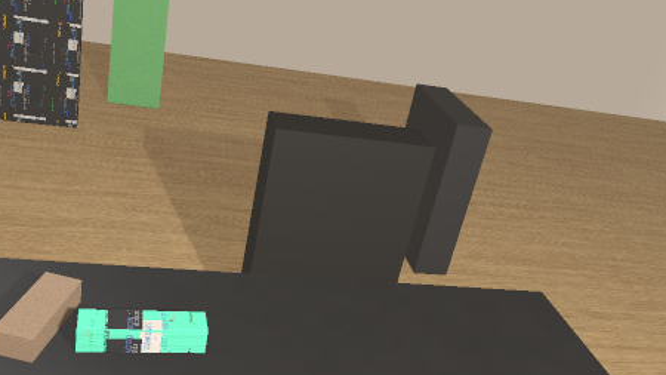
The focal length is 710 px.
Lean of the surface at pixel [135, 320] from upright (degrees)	89
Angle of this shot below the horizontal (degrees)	23
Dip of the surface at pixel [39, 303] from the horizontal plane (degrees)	0
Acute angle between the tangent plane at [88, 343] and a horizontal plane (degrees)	90
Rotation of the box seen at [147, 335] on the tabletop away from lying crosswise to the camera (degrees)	14
